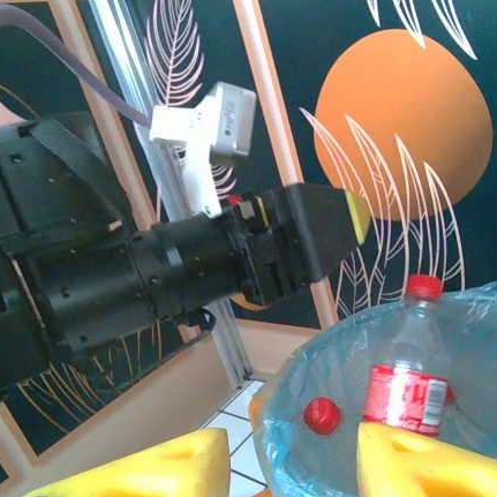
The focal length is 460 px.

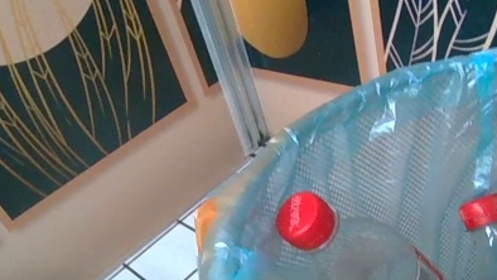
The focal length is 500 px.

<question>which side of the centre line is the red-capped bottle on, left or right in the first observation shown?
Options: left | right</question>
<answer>right</answer>
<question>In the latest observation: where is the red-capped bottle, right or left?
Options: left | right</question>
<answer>right</answer>
